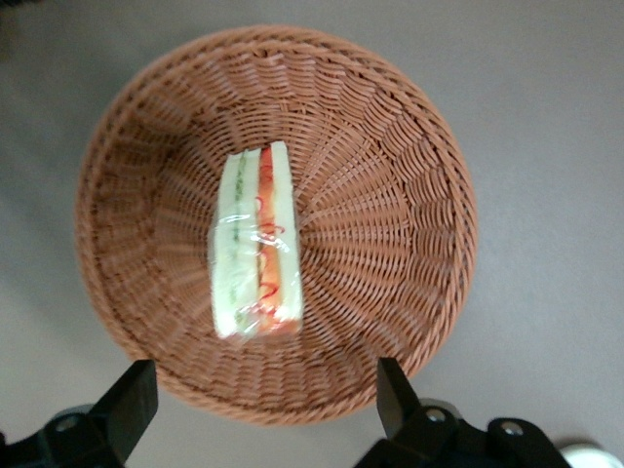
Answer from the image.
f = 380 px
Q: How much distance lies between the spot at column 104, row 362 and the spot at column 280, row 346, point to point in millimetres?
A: 179 millimeters
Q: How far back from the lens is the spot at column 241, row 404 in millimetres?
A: 307 millimeters
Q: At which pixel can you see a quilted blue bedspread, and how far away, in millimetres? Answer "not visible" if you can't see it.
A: not visible
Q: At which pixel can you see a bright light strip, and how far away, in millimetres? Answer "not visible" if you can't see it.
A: not visible
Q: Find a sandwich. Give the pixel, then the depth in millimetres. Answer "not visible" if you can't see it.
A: column 255, row 244, 238 millimeters
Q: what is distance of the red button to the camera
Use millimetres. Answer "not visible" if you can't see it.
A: not visible
